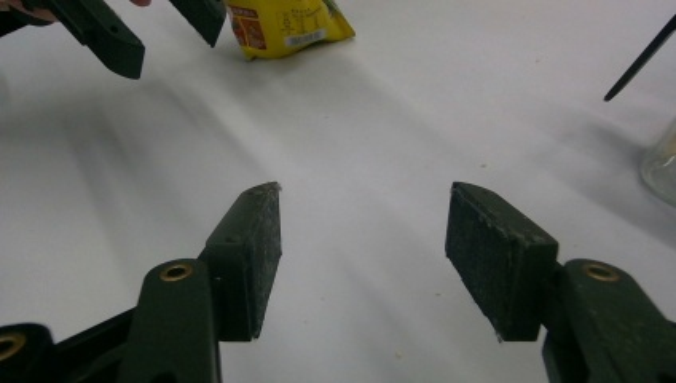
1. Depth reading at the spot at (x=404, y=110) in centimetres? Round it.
24
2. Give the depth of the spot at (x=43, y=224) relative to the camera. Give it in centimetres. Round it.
23
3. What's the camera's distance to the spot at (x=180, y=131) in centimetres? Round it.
26
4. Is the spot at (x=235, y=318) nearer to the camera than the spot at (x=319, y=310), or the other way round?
spot at (x=235, y=318)
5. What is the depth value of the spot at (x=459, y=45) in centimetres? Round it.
27
